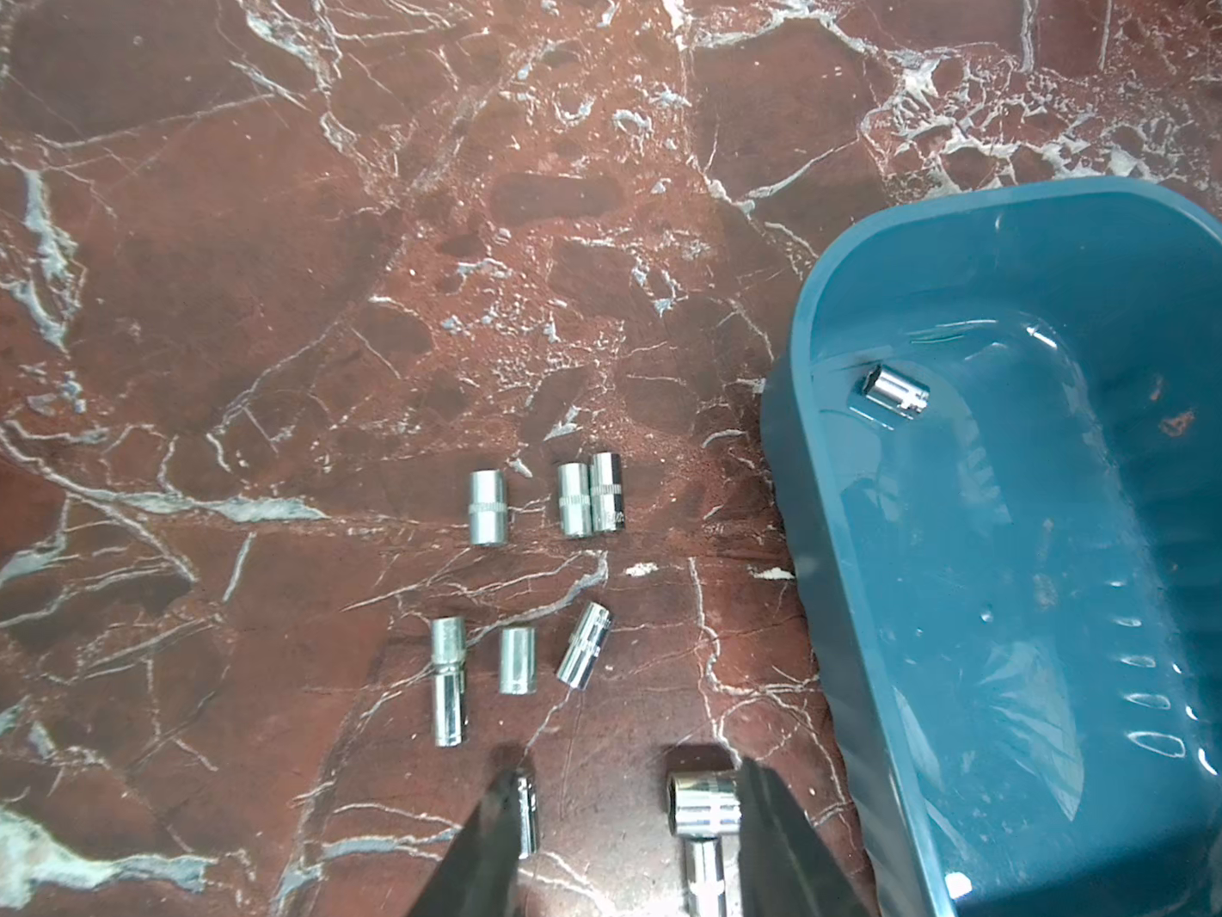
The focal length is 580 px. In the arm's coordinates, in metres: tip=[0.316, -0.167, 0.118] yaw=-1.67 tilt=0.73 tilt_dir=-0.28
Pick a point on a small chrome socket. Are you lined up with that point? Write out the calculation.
Small chrome socket: at (592, 627)
Where the gripper would land if lowered vertically: (585, 704)
Gap right in the image ≈ 0.001 m
Gap up in the image ≈ 0.023 m
Image right, in the arm's axes = (cos(yaw), sin(yaw)) = (cos(-1.67), sin(-1.67)) = (-0.099, -0.995)
Image up, in the arm's axes = (-sin(yaw), cos(yaw)) = (0.995, -0.099)
Move = gap right × image right + gap up × image up = 0.001 × (-0.099, -0.995) + 0.023 × (0.995, -0.099) = (0.023, -0.003) m
New position = tip + move = (0.316, -0.167) + (0.023, -0.003) = (0.339, -0.170) m
Distance to move = √(0.023² + (-0.003)²) = 0.023 m
Lined up (within 0.02 m)? 0.023 ≥ 0.02, so no
